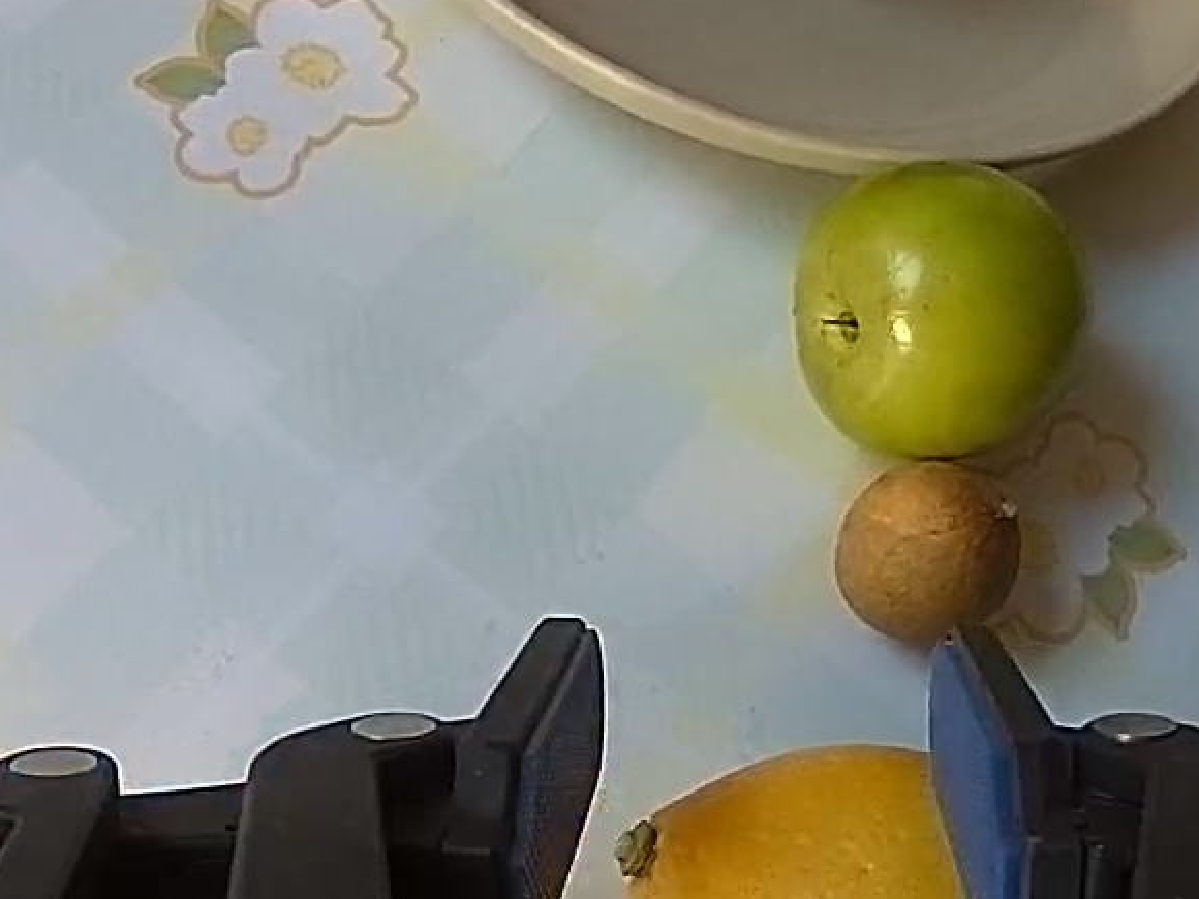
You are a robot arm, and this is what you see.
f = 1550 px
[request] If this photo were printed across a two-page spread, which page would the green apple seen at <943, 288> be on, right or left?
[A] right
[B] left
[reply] A
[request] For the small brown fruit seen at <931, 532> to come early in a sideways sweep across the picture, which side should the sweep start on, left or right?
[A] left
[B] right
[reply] B
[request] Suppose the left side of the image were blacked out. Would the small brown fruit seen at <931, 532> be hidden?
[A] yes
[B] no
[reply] B
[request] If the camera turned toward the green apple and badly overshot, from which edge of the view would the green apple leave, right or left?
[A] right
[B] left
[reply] B
